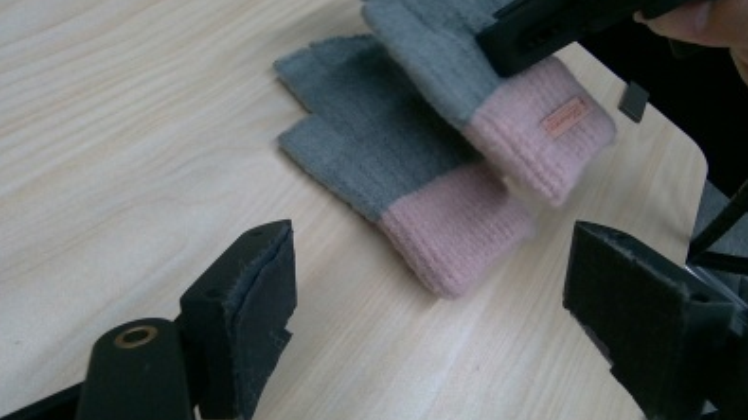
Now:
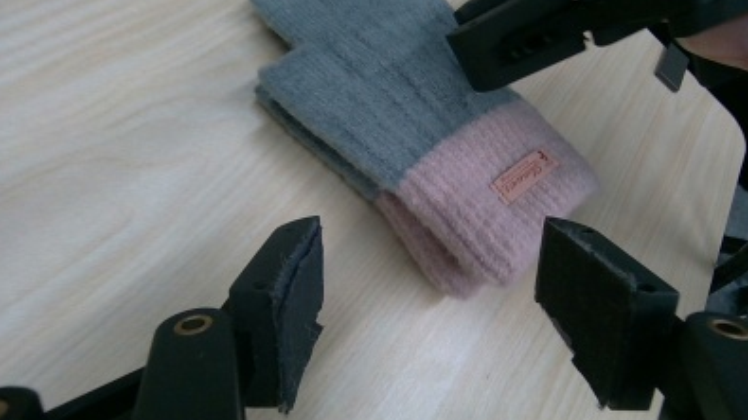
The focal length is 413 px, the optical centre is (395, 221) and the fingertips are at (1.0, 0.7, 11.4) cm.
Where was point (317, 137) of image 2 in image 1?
[321, 181]
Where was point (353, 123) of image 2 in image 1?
[346, 174]
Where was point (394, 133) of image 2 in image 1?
[379, 181]
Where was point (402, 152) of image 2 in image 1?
[384, 194]
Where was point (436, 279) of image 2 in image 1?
[430, 283]
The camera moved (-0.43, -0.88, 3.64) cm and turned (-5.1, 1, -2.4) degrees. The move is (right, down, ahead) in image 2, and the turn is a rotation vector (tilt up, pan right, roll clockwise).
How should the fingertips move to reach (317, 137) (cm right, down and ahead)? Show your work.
In image 1: (321, 181)
Lens distortion: small
With the camera's turn undone = (321, 181) rotated by (5.1, -1, 2.4) degrees = (315, 140)
Parallax in y = 140 − 137 = 3 px, too small to triangulate
Estimated depth ≈ 16.3 cm
Right of the camera = (x − centre x) × depth ÷ focal length = (317 − 395) × 16.3 ÷ 413 = -3.1 cm
Down from the camera = (y − centre y) × depth ÷ focal length = (137 − 221) × 16.3 ÷ 413 = -3.3 cm
From the fingertips = (right, down, depth) − fingertips = (-3.1, -3.3, 16.3) − (1.0, 0.7, 11.4) = (-4.1, -4.0, 4.9) cm
Between the fingers? no
